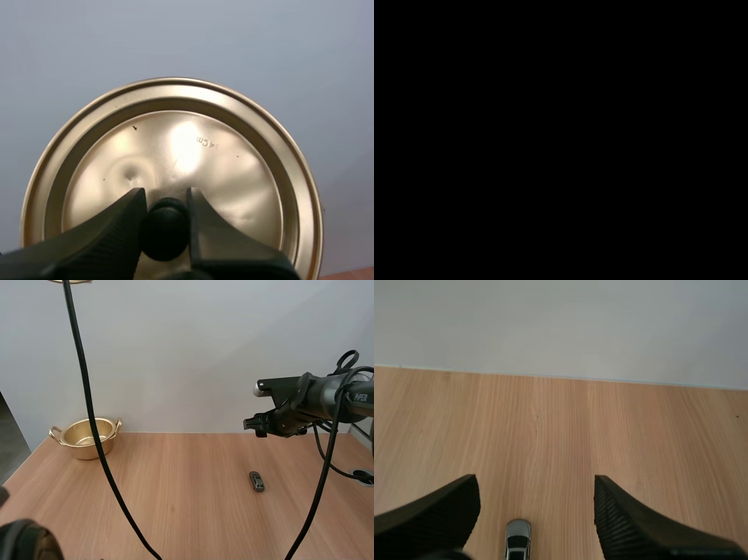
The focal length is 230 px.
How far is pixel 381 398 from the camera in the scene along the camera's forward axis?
31.2 centimetres

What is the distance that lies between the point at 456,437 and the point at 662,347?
0.973 feet

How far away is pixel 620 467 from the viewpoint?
29.3 centimetres

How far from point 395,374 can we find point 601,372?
308 mm

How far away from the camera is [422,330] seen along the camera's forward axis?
0.279 metres

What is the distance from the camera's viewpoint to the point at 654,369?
0.339m

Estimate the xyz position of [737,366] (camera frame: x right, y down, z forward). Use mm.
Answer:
(261, -82, 333)

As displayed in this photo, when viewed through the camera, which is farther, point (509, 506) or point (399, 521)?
point (509, 506)

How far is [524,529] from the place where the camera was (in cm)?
23.5

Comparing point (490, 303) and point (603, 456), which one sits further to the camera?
point (603, 456)

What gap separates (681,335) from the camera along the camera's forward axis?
11.16 inches

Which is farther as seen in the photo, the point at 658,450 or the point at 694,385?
the point at 694,385

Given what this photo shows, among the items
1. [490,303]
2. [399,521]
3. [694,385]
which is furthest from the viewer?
[694,385]

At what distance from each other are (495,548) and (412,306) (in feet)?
0.923

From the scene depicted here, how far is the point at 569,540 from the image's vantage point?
246mm

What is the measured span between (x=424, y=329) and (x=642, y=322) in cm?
26.6

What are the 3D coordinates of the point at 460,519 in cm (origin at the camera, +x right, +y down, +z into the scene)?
(-4.4, 4.3, 9.8)

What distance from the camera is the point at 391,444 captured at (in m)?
0.281

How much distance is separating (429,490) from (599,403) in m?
0.248

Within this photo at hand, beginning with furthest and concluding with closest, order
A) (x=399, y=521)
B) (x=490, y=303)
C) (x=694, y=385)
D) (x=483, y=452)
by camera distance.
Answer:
(x=694, y=385)
(x=483, y=452)
(x=490, y=303)
(x=399, y=521)

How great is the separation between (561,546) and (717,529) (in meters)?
0.185

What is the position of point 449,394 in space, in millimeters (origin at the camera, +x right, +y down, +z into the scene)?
(-162, -39, 324)

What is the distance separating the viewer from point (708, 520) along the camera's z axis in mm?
269
